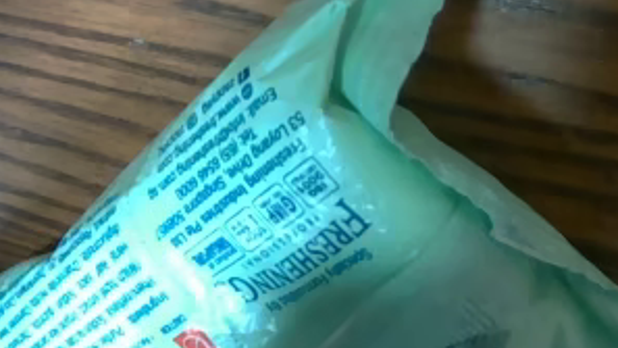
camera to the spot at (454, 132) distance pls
9 cm
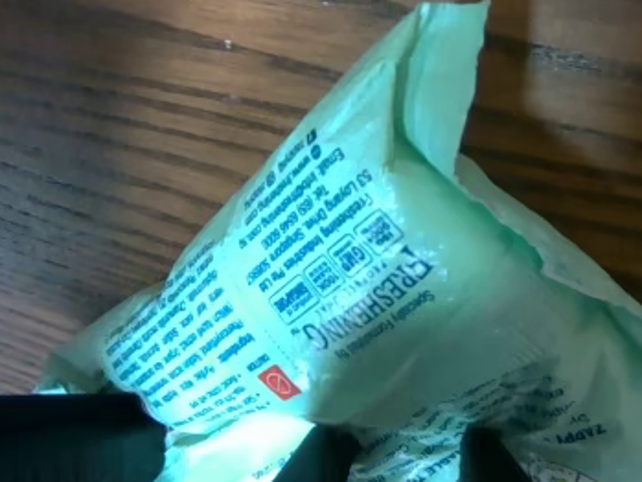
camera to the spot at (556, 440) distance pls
8 cm
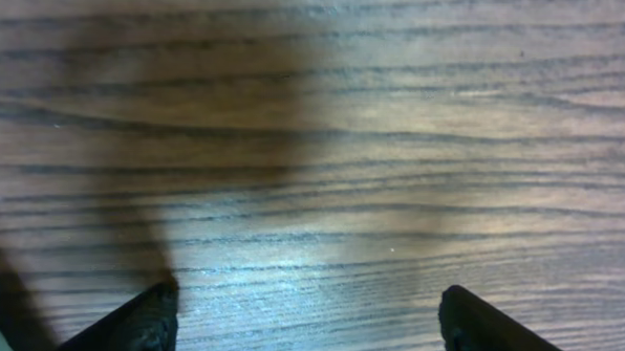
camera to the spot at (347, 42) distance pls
8 cm
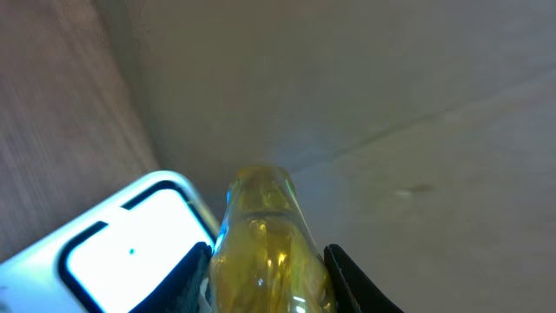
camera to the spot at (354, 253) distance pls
22 cm
